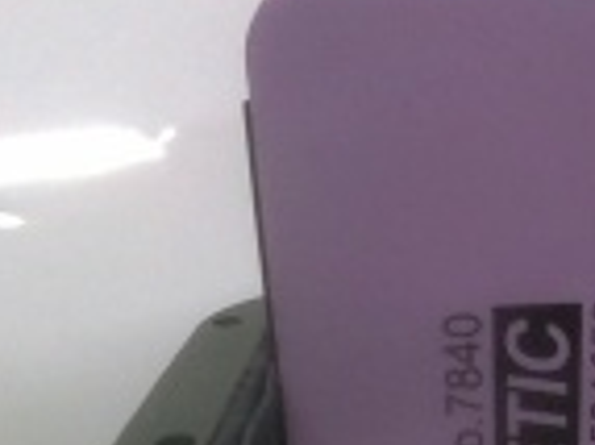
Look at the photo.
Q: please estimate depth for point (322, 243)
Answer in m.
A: About 0.081 m.
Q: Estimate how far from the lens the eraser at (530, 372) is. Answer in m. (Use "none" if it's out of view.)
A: That's 0.079 m.
